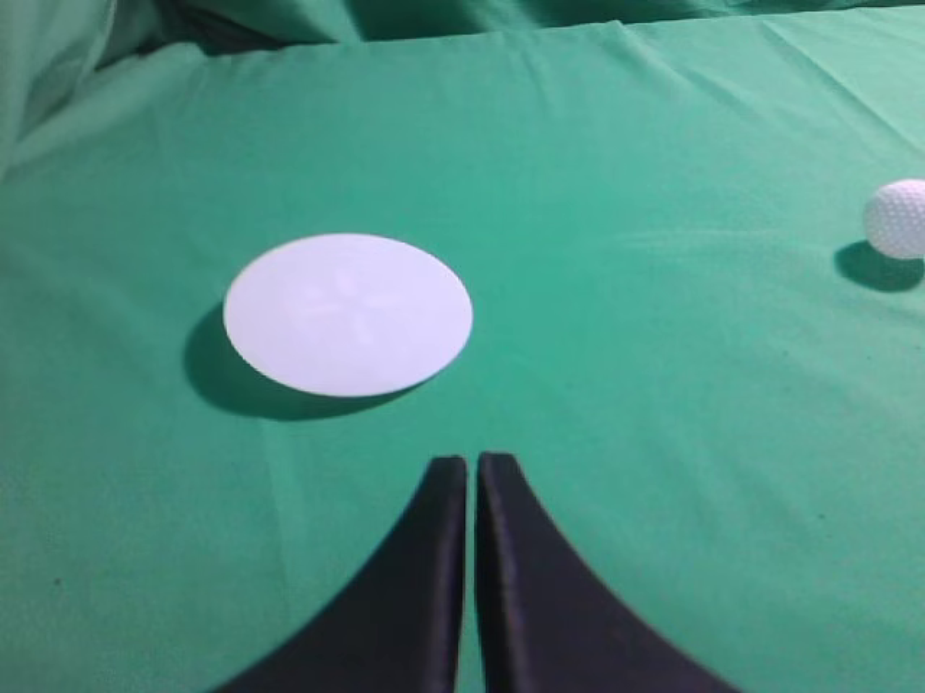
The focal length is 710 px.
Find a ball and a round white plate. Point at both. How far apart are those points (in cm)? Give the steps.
Ball: at (893, 215), depth ~ 34.4 cm
Round white plate: at (338, 314), depth ~ 34.0 cm
Offset across the image ~ 27.0 cm
Depth offset = 34.4 - 34.0 = 0.4 cm
Distance = sqrt(offset across the image**2 + depth offset**2) = sqrt(27.0**2 + 0.4**2) = 27.0 cm
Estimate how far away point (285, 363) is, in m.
0.313
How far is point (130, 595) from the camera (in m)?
0.239
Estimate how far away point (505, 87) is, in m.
0.563
